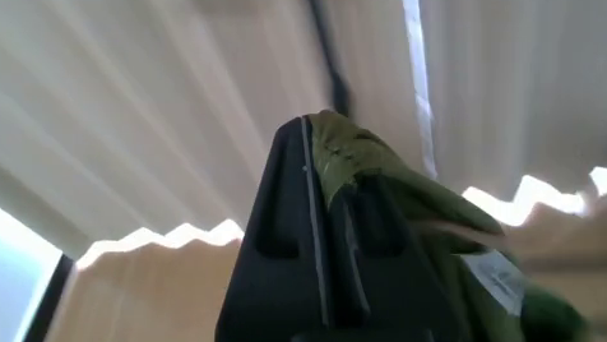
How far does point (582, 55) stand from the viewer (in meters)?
0.804

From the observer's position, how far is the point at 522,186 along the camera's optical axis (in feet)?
3.692

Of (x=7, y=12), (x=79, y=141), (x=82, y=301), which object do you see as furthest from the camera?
(x=82, y=301)

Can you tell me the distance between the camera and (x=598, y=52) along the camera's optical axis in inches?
31.40

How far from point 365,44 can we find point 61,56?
0.641m

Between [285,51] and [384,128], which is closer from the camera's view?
[285,51]

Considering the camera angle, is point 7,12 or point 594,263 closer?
point 7,12

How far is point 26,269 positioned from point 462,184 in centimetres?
139.8

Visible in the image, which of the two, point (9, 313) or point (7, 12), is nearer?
point (7, 12)

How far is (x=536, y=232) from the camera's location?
3.877ft

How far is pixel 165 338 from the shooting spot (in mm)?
1326

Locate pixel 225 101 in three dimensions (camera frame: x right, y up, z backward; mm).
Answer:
(-181, 160, -938)

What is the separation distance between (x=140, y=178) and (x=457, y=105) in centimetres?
86.4

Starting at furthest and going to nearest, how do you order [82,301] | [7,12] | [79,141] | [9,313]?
[82,301] > [9,313] > [79,141] > [7,12]

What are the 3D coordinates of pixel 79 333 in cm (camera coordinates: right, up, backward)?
(-77.7, -56.3, -142.4)

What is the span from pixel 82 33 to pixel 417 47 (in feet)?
2.201

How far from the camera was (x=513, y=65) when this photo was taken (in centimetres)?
82.9

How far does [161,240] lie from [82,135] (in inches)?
21.34

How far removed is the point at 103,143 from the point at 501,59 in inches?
37.80

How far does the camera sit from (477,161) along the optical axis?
41.53 inches

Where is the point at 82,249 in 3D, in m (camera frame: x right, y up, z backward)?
(-0.855, -0.302, -1.573)

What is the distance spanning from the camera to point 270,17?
762mm

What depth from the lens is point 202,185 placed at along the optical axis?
1.198m
